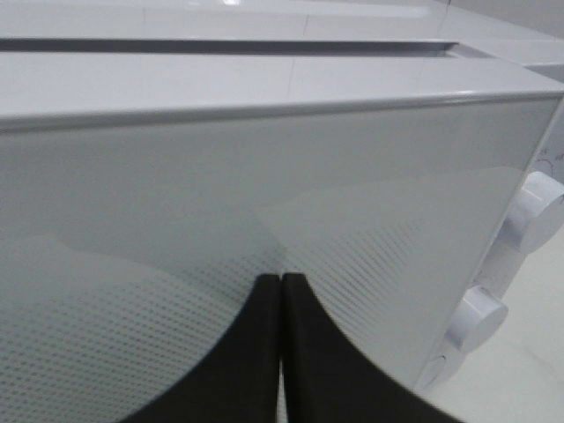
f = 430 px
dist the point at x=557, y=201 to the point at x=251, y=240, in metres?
approximately 0.194 metres
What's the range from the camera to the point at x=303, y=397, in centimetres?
approximately 6.6 centimetres
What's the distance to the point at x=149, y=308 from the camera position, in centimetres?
approximately 10.7 centimetres
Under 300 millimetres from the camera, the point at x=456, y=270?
yes
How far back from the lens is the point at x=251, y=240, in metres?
approximately 0.112 metres
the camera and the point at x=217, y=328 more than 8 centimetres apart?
yes
